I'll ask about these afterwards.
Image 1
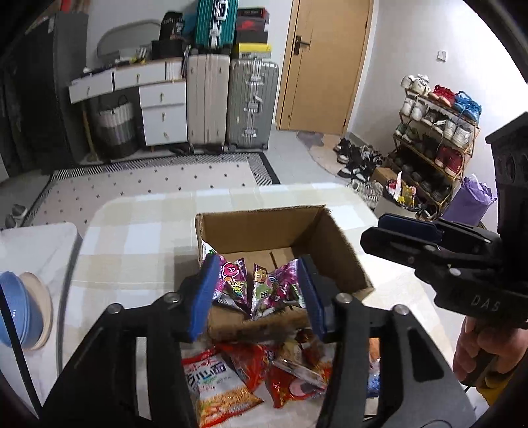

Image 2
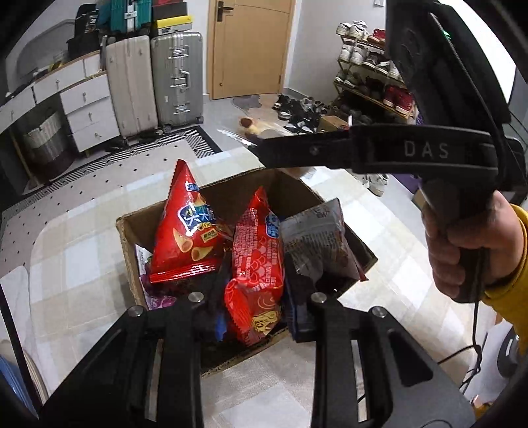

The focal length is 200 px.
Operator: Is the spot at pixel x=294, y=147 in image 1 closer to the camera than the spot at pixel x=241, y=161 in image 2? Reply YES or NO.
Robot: NO
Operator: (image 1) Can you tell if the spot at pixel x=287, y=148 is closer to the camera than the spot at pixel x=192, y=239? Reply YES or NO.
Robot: NO
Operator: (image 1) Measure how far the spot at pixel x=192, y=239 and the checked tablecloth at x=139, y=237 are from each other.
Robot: 0.12 m
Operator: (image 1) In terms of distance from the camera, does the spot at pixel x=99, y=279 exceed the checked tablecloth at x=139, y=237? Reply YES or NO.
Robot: NO
